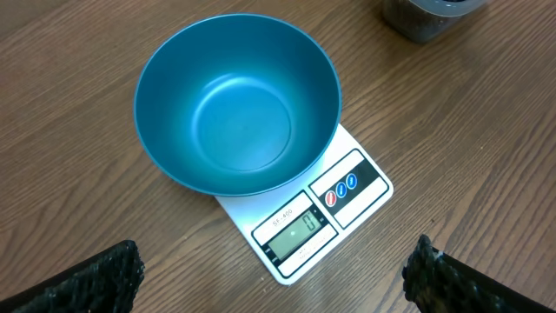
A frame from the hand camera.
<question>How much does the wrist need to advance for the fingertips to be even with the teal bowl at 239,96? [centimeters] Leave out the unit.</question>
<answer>22.7</answer>
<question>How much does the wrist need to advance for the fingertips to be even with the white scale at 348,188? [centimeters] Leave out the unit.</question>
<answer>17.4</answer>
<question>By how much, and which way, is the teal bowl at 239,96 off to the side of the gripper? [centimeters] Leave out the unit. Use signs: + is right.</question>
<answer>-4.2</answer>
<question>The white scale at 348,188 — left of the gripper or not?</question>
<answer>No.</answer>
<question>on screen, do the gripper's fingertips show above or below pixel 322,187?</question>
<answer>Below.</answer>
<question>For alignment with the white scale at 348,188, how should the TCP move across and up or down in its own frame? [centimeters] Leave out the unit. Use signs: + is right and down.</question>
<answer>7.2, 8.3</answer>
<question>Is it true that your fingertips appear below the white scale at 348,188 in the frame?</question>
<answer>Yes.</answer>
